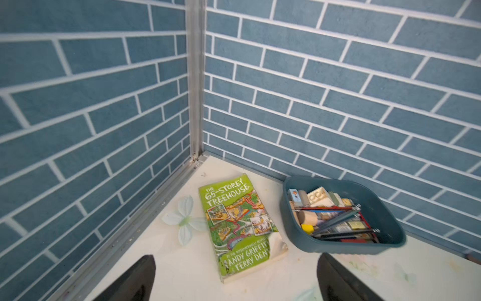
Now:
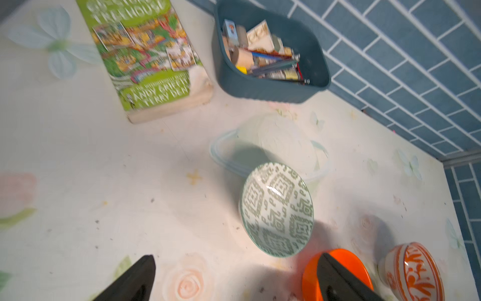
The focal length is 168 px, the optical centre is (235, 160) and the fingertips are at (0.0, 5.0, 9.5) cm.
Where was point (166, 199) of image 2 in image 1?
out of view
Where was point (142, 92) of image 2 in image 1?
[234, 257]
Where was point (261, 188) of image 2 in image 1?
out of view
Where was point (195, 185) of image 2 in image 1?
out of view
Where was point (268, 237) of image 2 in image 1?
out of view
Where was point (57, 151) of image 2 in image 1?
out of view
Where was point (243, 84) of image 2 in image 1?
[311, 243]
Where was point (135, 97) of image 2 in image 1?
[229, 262]
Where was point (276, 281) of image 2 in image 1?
out of view
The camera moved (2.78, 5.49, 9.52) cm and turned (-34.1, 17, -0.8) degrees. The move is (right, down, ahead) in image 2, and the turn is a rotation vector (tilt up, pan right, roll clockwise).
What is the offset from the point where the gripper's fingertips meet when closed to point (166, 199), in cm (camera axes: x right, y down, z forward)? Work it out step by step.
Same point in image 1: out of view, so can't triangulate
Estimated depth ≈ 23.1 cm
Right of the camera ≈ -9.4 cm
Down from the camera ≈ 4.9 cm
Offset = (right, down, depth) − fingertips = (-9.4, 4.9, 23.1) − (0.0, 5.0, 9.5) = (-9.4, -0.1, 13.6) cm
Between the fingers? no
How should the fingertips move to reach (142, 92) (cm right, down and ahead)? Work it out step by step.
Same point in image 1: (234, 257)
Lens distortion: small, but non-square pixels can throw off triangulation
Estimated depth ≈ 23.0 cm
Right of the camera ≈ -12.7 cm
Down from the camera ≈ -8.8 cm
Offset = (right, down, depth) − fingertips = (-12.7, -8.8, 23.0) − (0.0, 5.0, 9.5) = (-12.7, -13.8, 13.5) cm
Between the fingers? no
